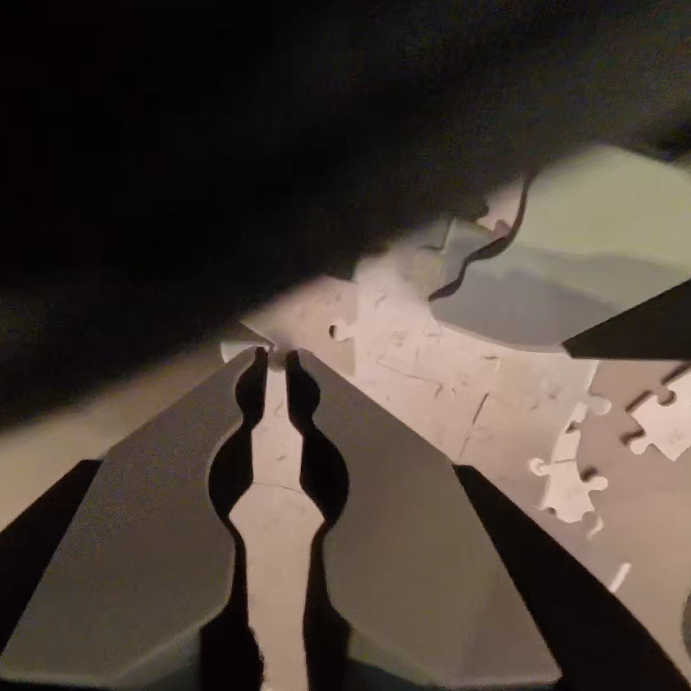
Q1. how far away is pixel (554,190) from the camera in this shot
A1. 0.099 m.

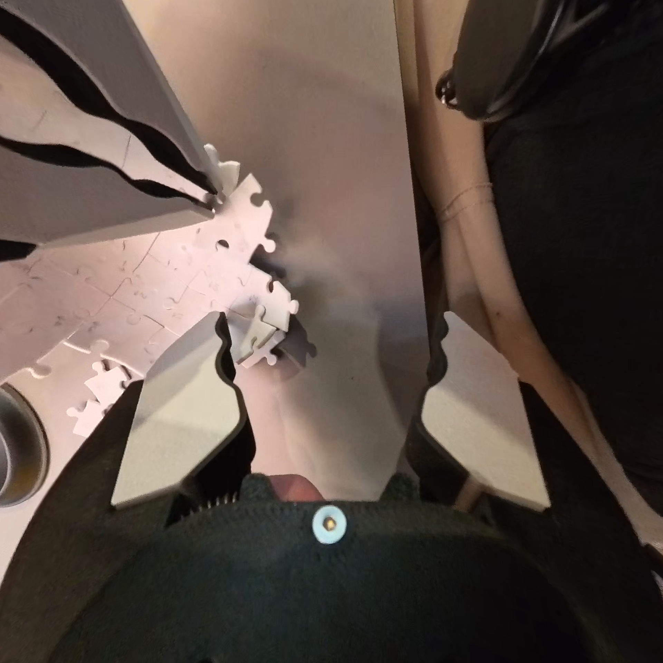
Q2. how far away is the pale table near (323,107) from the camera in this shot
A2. 0.129 m.

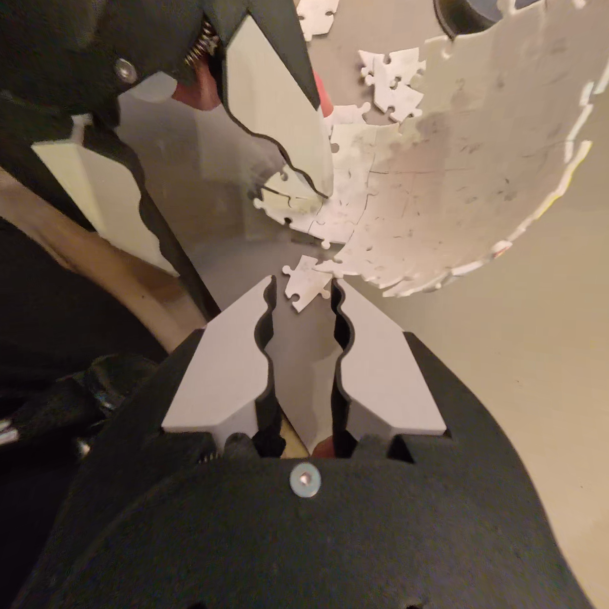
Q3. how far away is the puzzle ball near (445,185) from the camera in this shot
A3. 0.135 m.

